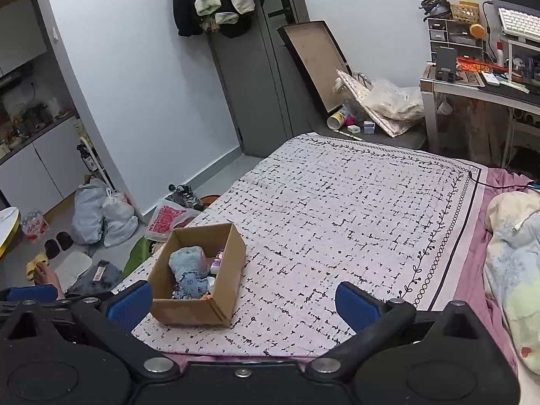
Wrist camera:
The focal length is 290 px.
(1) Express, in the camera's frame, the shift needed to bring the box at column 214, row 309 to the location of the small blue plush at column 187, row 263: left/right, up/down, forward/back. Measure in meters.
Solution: 0.065 to the left, 0.062 up, 0.105 forward
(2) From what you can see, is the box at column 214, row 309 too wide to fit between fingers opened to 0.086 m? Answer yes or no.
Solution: yes
